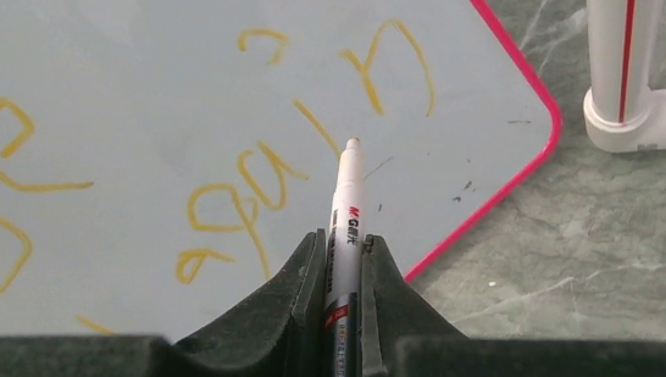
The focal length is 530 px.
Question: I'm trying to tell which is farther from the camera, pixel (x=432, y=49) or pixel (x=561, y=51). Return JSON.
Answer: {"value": "pixel (x=561, y=51)"}

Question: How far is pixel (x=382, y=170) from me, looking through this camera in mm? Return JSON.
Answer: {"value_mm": 296}

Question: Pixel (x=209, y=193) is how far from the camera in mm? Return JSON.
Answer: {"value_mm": 270}

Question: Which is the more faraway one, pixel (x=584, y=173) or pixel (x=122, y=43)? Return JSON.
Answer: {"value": "pixel (x=584, y=173)"}

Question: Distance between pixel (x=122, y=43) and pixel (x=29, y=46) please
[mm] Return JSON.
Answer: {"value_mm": 35}

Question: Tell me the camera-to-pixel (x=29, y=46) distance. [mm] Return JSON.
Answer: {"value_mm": 222}

